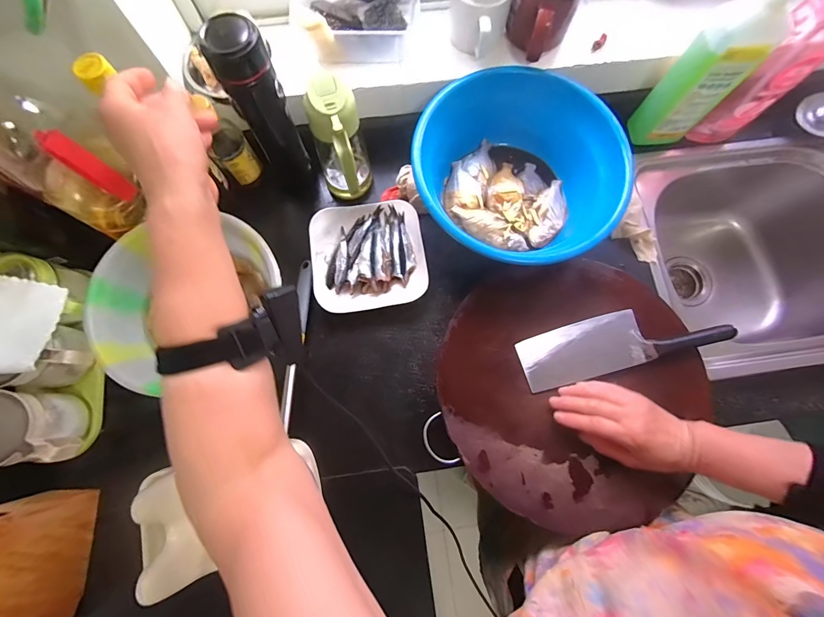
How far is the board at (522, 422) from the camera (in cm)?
48.7
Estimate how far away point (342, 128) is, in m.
0.460
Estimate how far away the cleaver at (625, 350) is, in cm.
49.1
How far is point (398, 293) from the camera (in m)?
0.528
